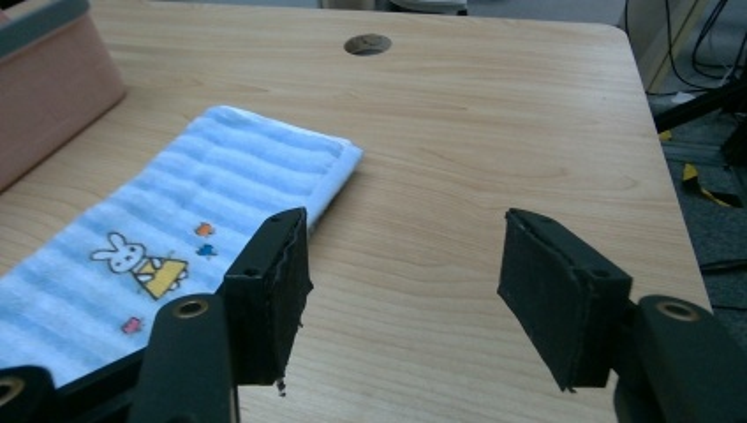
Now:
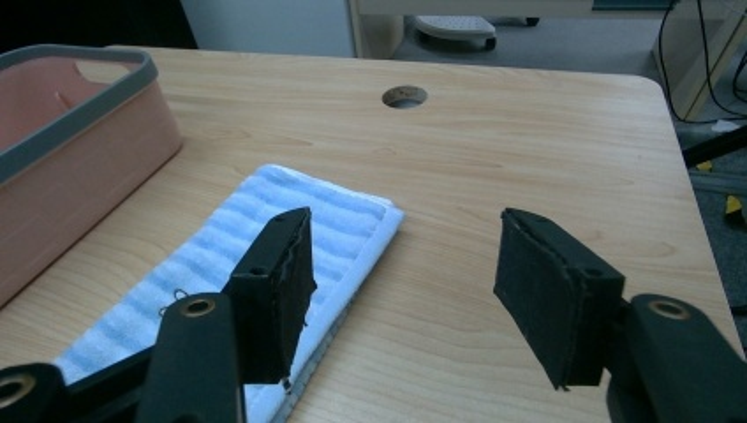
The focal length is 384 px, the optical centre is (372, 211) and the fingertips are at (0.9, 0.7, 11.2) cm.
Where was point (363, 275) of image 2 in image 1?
[318, 213]
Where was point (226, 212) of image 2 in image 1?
[170, 154]
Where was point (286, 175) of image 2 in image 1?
[236, 115]
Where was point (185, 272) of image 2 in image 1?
[121, 214]
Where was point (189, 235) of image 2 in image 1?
[128, 179]
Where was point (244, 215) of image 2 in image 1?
[190, 157]
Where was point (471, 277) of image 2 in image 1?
[432, 214]
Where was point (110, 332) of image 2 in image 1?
[31, 277]
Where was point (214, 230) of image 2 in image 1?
[155, 171]
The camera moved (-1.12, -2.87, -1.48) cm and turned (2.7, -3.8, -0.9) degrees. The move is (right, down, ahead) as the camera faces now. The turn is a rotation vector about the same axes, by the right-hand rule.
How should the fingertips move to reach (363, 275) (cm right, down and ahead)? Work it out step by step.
In image 1: (318, 213)
Lens distortion: small
Corrected for the turn = (318, 213) rotated by (-2.7, 3.8, 0.9) degrees = (344, 230)
Parallax in y = 230 − 275 = -45 px
Pixels from centre = 230 − 211 = 19 px
Depth = (focal length × move down − pixels from centre × move ahead) / parallax = (384 × (-2.87) − 19 × (-1.48)) / (-45) = (-1102.08 − (-28.12)) / (-45) = -1073.96 / (-45) = 23.9 cm
Right of the camera = (x − centre x) × depth / focal length = (363 − 372) × 23.9 / 384 = -0.6 cm
Down from the camera = (y − centre y) × depth / focal length = (275 − 211) × 23.9 / 384 = 4.0 cm
Offset = (right, down, depth) − fingertips = (-0.6, 4.0, 23.9) − (0.9, 0.7, 11.2) = (-1.5, 3.3, 12.7) cm
Between the fingers? no
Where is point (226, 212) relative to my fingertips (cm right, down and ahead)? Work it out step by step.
In image 1: (170, 154)
Lens distortion: small
Corrected for the turn = (170, 154) rotated by (-2.7, 3.8, 0.9) degrees = (203, 171)
Parallax in y = 171 − 212 = -41 px
Pixels from centre = 171 − 211 = -40 px
Depth = (focal length × move down − pixels from centre × move ahead) / parallax = (384 × (-2.87) − (-40) × (-1.48)) / (-41) = (-1102.08 − 59.2) / (-41) = -1161.28 / (-41) = 28.3 cm
Right of the camera = (x − centre x) × depth / focal length = (226 − 372) × 28.3 / 384 = -10.8 cm
Down from the camera = (y − centre y) × depth / focal length = (212 − 211) × 28.3 / 384 = 0.1 cm
Offset = (right, down, depth) − fingertips = (-10.8, 0.1, 28.3) − (0.9, 0.7, 11.2) = (-11.7, -0.6, 17.1) cm
Between the fingers? no
